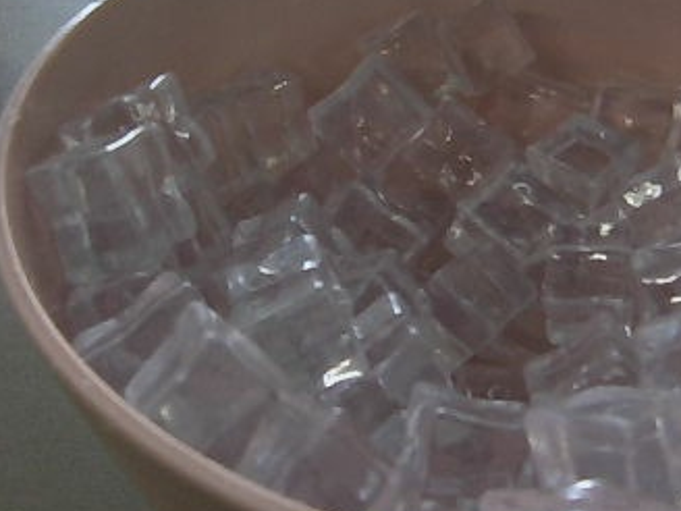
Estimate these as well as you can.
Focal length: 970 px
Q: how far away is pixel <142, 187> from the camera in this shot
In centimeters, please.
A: 19.8 centimeters from the camera.
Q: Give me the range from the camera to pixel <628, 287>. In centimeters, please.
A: Close to 22.3 centimeters.
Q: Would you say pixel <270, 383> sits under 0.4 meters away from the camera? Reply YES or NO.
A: YES
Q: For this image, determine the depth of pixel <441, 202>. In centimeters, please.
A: Around 24.9 centimeters.
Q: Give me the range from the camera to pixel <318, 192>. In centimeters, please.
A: About 24.4 centimeters.
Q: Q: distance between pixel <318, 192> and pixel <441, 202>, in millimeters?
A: It's about 32 millimeters.
